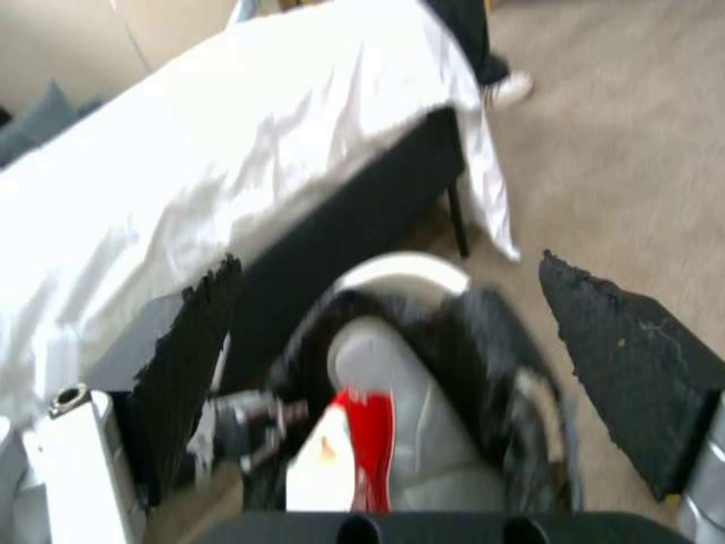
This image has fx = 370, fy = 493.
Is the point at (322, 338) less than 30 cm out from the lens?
No.
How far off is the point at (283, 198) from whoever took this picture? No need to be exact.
About 67 cm.
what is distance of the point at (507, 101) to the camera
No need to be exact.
About 141 cm.
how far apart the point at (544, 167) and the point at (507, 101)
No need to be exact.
About 42 cm.
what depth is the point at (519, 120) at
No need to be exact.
About 130 cm.
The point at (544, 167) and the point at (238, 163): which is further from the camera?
The point at (544, 167).
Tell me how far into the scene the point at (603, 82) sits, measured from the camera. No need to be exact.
About 123 cm.
